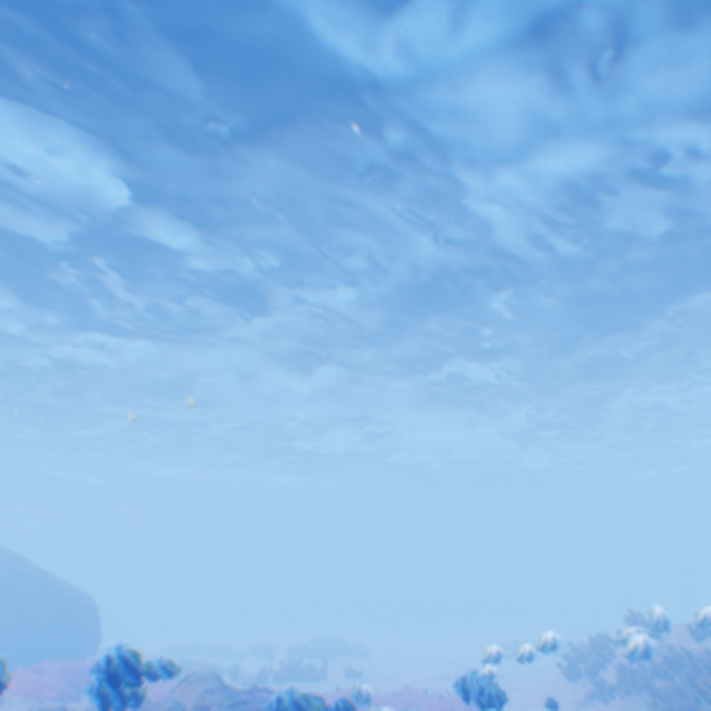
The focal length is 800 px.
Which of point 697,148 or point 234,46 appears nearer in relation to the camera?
point 234,46

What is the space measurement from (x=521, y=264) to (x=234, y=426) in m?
26.0

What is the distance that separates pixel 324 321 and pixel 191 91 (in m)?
13.1

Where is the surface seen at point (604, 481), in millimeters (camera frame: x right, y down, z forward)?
(22400, 11451, 69068)

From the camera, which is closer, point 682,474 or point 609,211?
point 609,211

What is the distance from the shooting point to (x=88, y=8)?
14479 millimetres

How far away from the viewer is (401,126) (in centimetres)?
1735

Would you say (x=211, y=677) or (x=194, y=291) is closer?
(x=211, y=677)

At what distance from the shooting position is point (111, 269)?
24.7 m

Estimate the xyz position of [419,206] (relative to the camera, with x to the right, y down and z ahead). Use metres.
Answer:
(1.67, -3.51, 20.60)

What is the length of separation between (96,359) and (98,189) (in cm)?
1455

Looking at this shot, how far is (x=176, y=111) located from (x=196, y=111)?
391 mm

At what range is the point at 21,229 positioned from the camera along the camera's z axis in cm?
2224

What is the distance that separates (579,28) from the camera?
47.4 feet

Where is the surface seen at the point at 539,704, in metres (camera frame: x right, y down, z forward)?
(5.04, 9.55, 20.30)

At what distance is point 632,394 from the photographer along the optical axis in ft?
126

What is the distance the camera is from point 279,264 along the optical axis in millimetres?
24109

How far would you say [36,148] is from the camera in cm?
1855

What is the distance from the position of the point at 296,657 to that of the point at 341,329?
1815 cm

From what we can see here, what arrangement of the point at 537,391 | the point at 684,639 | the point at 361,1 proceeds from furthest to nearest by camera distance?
the point at 537,391 → the point at 684,639 → the point at 361,1

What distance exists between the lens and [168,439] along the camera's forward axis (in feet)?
163

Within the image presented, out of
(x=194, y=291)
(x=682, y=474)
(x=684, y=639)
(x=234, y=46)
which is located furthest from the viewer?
(x=682, y=474)

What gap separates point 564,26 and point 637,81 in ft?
7.30
